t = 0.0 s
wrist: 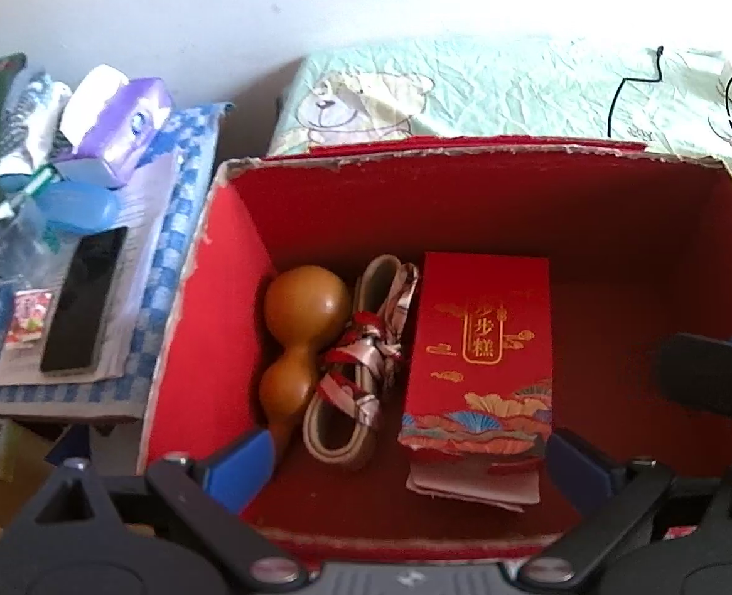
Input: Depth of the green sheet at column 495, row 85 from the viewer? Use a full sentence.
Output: Measured from the camera, the green sheet at column 495, row 85 is 48cm away.
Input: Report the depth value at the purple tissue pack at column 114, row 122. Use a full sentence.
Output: The range from the camera to the purple tissue pack at column 114, row 122 is 48cm.
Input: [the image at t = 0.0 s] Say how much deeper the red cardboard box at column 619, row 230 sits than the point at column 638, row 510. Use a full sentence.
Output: From the viewpoint, the red cardboard box at column 619, row 230 is farther than the point at column 638, row 510 by approximately 20cm.
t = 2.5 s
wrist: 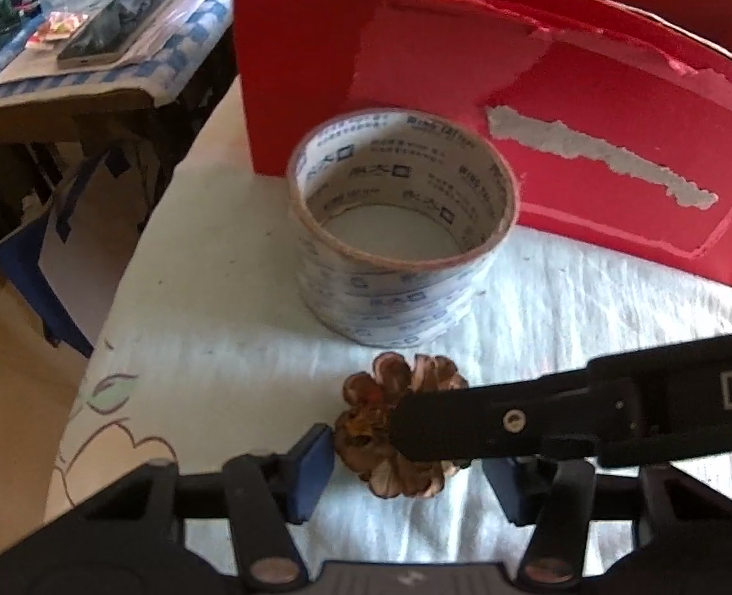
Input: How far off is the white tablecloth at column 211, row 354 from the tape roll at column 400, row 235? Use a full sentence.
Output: The tape roll at column 400, row 235 and the white tablecloth at column 211, row 354 sit about 10cm from each other.
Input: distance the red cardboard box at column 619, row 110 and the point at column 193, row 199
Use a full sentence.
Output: The estimated distance from the point at column 193, row 199 to the red cardboard box at column 619, row 110 is 21cm.
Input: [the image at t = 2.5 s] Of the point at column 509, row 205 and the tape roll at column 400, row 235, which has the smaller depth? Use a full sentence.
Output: Between the point at column 509, row 205 and the tape roll at column 400, row 235, the one more in the foreground is the point at column 509, row 205.
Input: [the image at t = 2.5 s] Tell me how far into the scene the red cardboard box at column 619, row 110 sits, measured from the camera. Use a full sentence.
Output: Measured from the camera, the red cardboard box at column 619, row 110 is 15cm away.
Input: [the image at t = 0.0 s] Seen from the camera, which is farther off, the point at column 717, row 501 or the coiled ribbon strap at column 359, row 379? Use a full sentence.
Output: Out of the point at column 717, row 501 and the coiled ribbon strap at column 359, row 379, the one further from the camera is the coiled ribbon strap at column 359, row 379.
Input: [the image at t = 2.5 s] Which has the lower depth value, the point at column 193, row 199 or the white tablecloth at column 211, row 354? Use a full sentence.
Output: Depth-wise, of the point at column 193, row 199 and the white tablecloth at column 211, row 354, the nearer is the white tablecloth at column 211, row 354.
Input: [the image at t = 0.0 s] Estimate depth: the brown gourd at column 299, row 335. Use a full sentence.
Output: The distance between the lens and the brown gourd at column 299, row 335 is 28cm.
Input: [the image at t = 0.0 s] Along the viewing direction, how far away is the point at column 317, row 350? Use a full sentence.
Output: The camera is separated from the point at column 317, row 350 by 29cm.
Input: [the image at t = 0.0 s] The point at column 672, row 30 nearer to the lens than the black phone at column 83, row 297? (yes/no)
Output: no
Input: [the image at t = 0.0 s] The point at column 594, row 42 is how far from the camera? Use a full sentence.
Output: The distance between the camera and the point at column 594, row 42 comes out to 52cm.
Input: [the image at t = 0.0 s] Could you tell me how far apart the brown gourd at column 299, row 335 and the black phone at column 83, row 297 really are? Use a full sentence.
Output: The straight-line distance between the brown gourd at column 299, row 335 and the black phone at column 83, row 297 is 27cm.
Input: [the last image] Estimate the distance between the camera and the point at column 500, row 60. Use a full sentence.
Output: Looking through the camera, the point at column 500, row 60 is about 15cm away.
